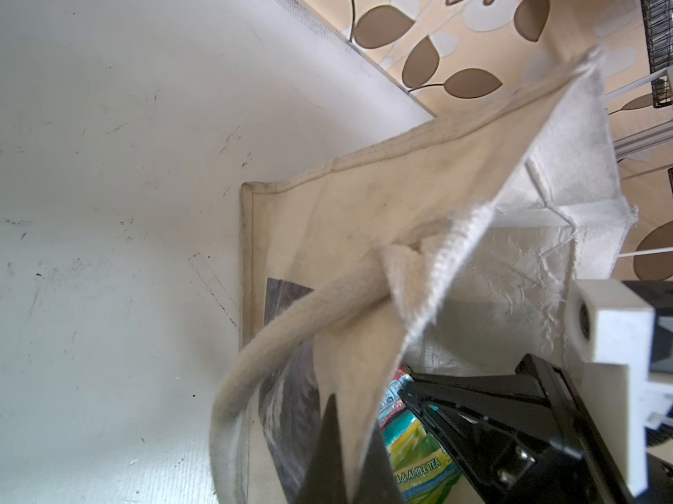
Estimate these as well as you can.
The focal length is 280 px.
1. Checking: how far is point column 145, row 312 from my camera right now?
24.9 cm
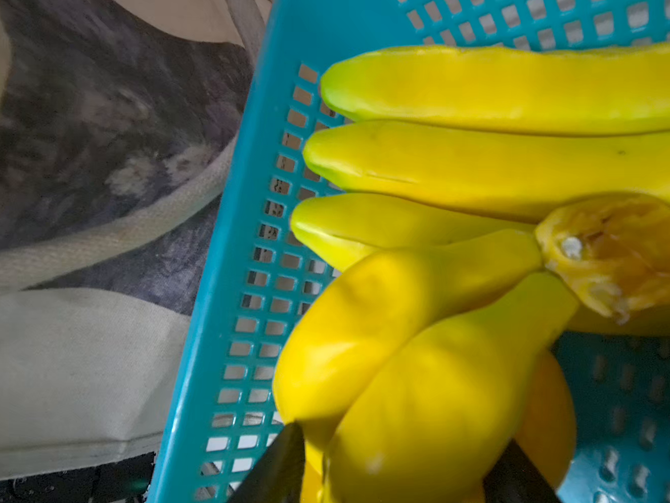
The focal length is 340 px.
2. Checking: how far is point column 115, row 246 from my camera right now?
15.0 cm
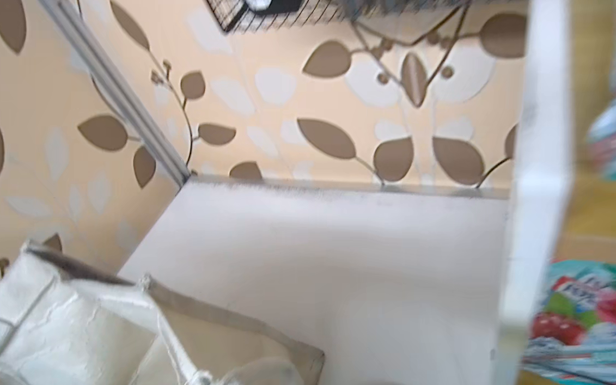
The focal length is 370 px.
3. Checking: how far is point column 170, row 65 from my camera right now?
70.2 cm
